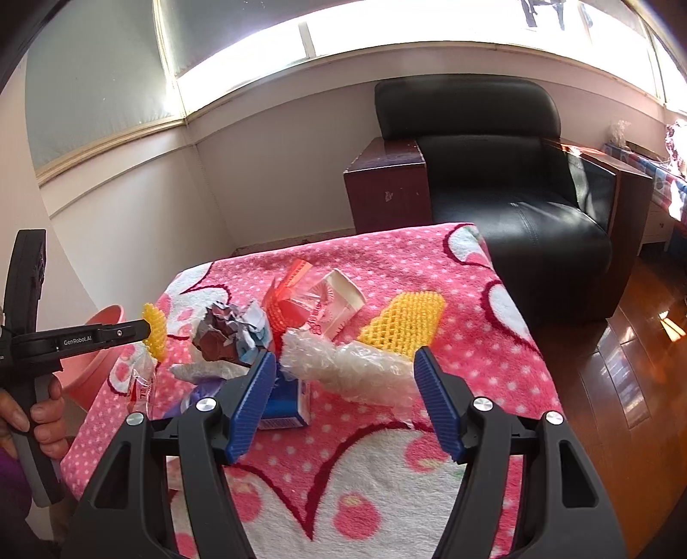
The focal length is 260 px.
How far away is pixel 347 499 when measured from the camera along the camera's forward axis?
12.7cm

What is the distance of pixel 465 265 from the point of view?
280 millimetres

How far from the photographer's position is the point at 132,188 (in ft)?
2.737

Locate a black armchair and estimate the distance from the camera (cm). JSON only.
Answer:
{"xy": [494, 180], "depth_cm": 82.9}

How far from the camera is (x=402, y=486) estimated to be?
0.419ft

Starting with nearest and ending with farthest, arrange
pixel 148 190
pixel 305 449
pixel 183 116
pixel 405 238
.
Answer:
pixel 305 449, pixel 405 238, pixel 148 190, pixel 183 116

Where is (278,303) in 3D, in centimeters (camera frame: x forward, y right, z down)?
(20.9, -5.3, 1.6)

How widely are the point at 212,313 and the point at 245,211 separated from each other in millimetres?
1412

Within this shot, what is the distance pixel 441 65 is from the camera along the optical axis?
0.791m

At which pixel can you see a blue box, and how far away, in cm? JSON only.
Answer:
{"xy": [286, 409], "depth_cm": 17.0}

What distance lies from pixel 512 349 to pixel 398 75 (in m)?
1.180

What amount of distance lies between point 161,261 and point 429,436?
4.229 ft

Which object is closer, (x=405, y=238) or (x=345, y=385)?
(x=345, y=385)

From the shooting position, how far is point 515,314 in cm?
20.2

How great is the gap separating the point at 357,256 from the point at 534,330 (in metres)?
0.688

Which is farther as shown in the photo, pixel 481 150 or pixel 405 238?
pixel 481 150

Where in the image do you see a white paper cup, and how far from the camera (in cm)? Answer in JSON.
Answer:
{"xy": [339, 300], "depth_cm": 26.3}

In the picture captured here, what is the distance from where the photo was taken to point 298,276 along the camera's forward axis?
0.241m

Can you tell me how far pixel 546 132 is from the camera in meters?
0.709

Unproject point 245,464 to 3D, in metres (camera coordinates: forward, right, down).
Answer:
(0.158, -0.076, 0.138)
